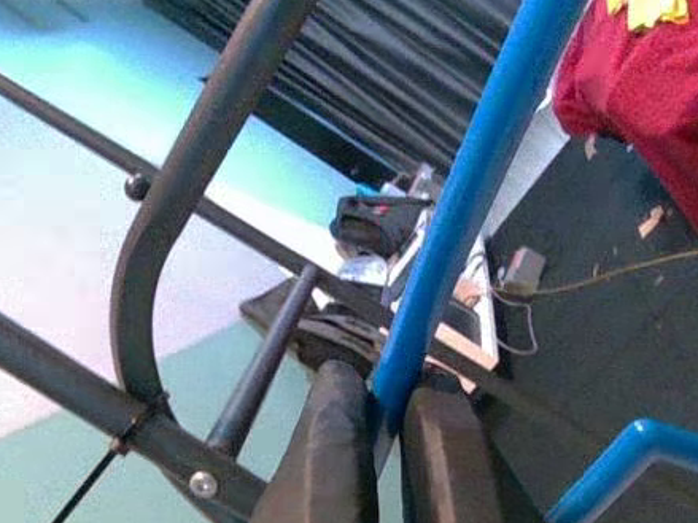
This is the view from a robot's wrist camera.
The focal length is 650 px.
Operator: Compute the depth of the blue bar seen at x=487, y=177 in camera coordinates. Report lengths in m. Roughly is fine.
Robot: 0.09
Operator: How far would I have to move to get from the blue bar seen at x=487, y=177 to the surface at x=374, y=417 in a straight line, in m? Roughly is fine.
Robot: 0.04
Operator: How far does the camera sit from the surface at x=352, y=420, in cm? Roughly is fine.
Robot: 8
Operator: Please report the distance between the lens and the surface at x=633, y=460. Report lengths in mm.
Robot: 121
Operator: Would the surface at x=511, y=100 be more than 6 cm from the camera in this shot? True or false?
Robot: true
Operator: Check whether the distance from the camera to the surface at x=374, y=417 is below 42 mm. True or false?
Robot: false
